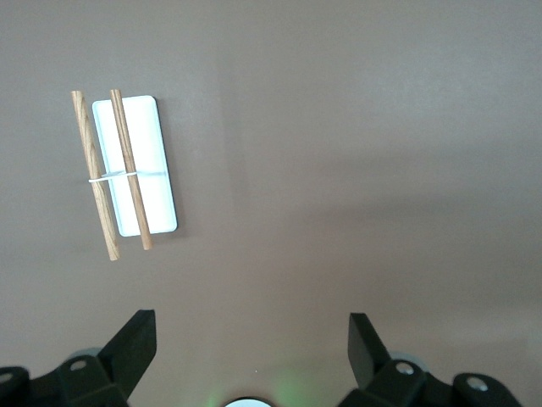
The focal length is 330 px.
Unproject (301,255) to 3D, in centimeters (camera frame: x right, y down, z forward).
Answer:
(5.3, 9.4, 63.7)

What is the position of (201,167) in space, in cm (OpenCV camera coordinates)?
(-12.9, -7.1, 59.1)

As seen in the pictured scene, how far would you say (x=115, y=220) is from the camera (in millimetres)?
606

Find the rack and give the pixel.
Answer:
(127, 170)

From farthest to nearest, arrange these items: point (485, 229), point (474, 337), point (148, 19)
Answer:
point (474, 337) → point (485, 229) → point (148, 19)

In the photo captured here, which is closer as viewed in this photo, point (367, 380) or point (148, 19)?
point (367, 380)

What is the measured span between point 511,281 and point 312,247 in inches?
16.67

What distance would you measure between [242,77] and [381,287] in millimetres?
479

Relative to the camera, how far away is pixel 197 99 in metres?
0.565

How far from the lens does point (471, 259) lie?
25.77 inches

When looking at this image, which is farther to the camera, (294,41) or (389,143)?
(389,143)

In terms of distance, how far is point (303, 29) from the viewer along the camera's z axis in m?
0.547

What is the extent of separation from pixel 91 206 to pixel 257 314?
14.77 inches

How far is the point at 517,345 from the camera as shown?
2.312 ft

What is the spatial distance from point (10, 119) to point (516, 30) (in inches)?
34.78

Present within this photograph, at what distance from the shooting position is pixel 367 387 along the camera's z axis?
9.4 cm

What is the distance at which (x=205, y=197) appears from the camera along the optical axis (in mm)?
604

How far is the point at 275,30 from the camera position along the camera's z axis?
546mm
